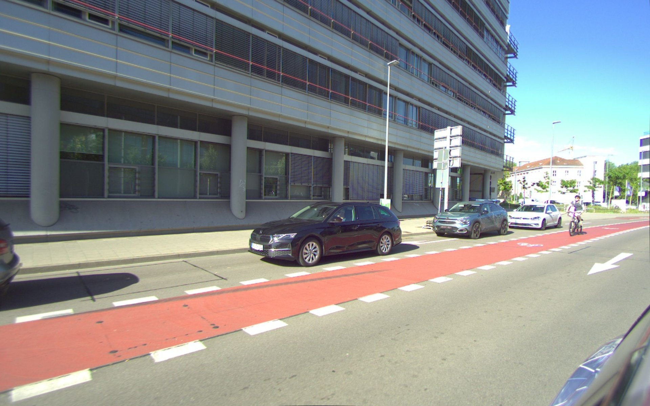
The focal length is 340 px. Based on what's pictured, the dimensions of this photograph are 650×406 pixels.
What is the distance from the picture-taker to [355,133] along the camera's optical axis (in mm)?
17587

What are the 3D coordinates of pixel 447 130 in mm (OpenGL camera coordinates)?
(7176, 3759, -18956)

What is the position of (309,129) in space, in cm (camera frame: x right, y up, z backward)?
(-53, 323, -1607)

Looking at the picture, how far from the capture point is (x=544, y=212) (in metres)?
18.1

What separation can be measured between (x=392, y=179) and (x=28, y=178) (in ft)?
59.6

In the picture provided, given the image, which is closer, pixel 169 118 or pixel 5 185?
pixel 5 185

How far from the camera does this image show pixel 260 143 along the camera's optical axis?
14.6m

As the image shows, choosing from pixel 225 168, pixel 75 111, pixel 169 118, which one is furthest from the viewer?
pixel 225 168

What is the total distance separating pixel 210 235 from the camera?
1086 cm

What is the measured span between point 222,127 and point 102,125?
4.19m

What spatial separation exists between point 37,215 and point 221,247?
16.1ft

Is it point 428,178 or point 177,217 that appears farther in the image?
point 428,178

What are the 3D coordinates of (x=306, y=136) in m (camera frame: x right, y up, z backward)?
(-0.70, 3.02, -16.75)

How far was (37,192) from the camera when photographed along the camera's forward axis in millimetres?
8893

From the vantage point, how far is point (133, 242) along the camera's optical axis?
30.5ft

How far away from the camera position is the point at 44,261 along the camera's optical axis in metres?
6.87

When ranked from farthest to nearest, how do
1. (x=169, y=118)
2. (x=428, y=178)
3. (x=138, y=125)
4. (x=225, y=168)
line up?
(x=428, y=178)
(x=225, y=168)
(x=169, y=118)
(x=138, y=125)

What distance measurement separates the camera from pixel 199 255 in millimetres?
8577

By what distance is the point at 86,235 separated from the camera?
9.56 m

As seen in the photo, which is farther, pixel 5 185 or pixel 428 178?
pixel 428 178

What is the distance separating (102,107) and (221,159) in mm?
4444

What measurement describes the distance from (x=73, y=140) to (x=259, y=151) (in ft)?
22.3

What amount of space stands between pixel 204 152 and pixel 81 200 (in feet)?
14.7
